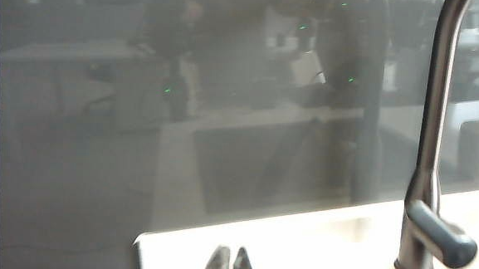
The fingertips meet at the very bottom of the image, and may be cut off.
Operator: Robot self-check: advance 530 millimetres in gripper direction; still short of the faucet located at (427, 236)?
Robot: No
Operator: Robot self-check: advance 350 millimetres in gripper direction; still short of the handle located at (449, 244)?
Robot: No
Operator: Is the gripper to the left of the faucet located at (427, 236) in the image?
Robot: Yes
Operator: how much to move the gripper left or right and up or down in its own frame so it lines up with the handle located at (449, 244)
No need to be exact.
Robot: 19 centimetres right / 23 centimetres down
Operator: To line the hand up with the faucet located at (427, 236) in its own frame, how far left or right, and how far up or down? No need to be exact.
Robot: 18 centimetres right / 24 centimetres down
